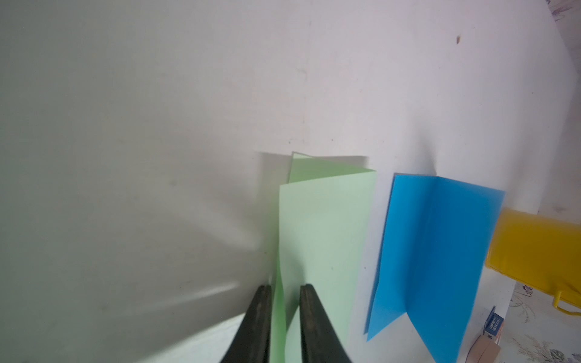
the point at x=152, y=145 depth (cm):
6.4
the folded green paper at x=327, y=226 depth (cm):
10.5
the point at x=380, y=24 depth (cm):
10.1
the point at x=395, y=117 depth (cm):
12.2
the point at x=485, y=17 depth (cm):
15.6
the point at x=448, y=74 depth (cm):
14.3
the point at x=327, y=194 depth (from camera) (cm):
10.0
